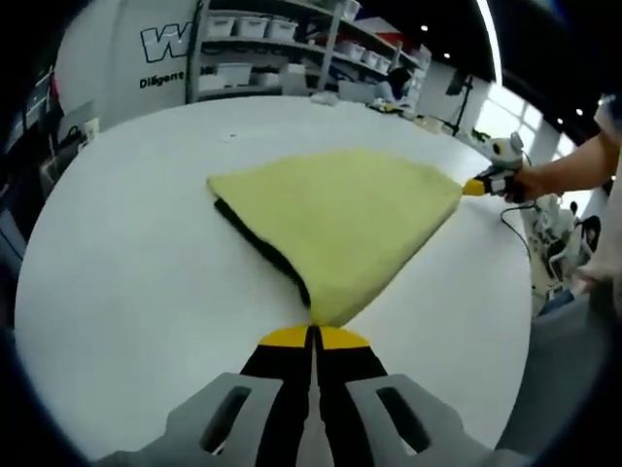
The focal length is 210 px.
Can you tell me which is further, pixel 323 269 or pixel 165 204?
pixel 165 204

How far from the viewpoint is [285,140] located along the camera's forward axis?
366 mm

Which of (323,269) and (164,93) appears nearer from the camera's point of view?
(323,269)

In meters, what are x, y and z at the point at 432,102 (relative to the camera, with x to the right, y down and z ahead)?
(2.844, -3.149, 3.652)

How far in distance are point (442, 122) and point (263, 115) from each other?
1.834 m

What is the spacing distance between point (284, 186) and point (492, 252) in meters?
0.322

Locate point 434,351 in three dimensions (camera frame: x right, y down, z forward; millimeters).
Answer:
(94, 93, 123)

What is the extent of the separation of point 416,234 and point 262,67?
287.6 centimetres

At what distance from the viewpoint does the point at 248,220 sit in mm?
179

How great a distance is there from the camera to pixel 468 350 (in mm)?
122

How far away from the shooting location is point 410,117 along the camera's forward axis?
114.8 cm

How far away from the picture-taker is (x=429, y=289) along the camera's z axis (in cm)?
16.8

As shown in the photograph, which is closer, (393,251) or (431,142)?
(393,251)

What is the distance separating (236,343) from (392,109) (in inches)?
51.70

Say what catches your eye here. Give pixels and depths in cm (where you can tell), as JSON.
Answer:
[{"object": "yellow cloth", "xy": [340, 219], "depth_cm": 20.3}, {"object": "round white table", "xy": [117, 253]}]

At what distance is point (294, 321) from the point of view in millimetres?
131

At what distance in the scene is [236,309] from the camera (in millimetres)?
128

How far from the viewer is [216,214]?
0.191 m
